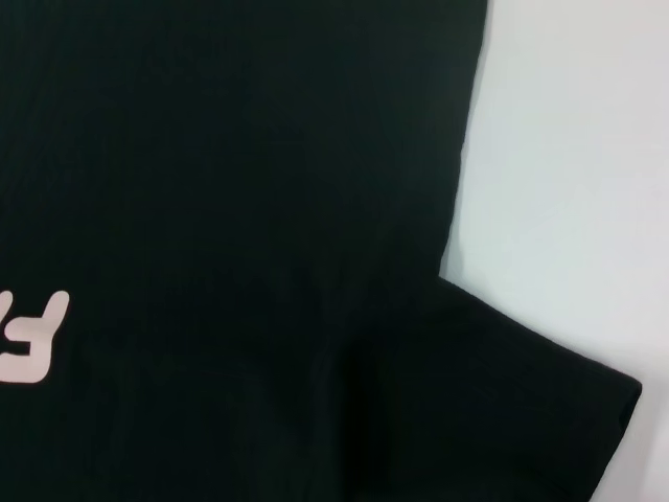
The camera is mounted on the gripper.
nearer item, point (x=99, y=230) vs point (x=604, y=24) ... Point (x=604, y=24).
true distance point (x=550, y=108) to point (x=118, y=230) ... 21.4 cm.
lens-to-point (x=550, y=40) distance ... 28.6 cm.
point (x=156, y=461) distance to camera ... 25.7 cm.
